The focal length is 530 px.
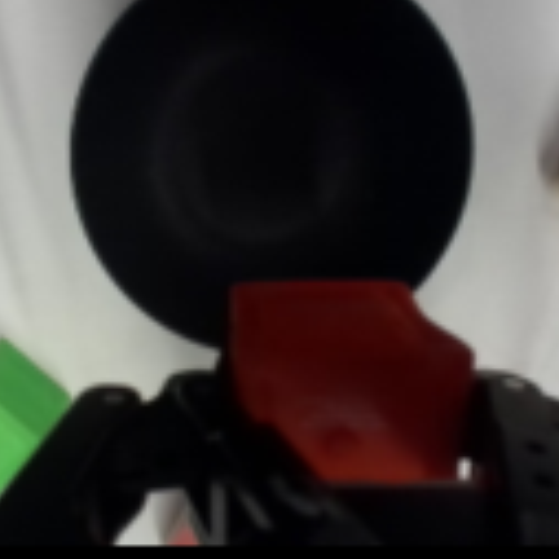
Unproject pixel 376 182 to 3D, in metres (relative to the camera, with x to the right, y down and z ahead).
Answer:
(0.051, -0.052, 0.287)

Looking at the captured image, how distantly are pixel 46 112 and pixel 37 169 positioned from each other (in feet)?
0.101

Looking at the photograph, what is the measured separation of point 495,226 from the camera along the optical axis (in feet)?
1.018

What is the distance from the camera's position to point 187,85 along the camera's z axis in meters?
0.272

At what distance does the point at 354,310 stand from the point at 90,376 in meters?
0.226

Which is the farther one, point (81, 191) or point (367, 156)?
point (367, 156)

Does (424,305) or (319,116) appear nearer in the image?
(319,116)

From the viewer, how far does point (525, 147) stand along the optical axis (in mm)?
301

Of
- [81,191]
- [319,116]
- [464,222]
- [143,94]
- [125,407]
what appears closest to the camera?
[125,407]

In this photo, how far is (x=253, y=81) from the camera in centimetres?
27.6

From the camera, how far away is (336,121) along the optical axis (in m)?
0.284

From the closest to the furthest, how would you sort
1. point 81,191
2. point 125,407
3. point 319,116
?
point 125,407 → point 81,191 → point 319,116

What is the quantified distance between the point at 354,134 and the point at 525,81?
3.75 inches

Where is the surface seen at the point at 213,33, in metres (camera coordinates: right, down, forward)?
(-0.033, -0.122, 0.260)

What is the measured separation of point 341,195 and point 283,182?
3.2 centimetres

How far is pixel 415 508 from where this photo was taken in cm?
8.5

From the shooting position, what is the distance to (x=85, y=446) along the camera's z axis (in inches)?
3.71

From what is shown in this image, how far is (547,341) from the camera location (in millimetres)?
329

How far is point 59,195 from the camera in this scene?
0.285 metres

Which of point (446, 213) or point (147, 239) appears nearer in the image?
point (446, 213)

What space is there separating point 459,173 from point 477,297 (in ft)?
0.340

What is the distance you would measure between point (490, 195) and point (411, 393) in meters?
0.218

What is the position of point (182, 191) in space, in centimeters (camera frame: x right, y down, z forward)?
(-5.3, -4.8, 28.6)
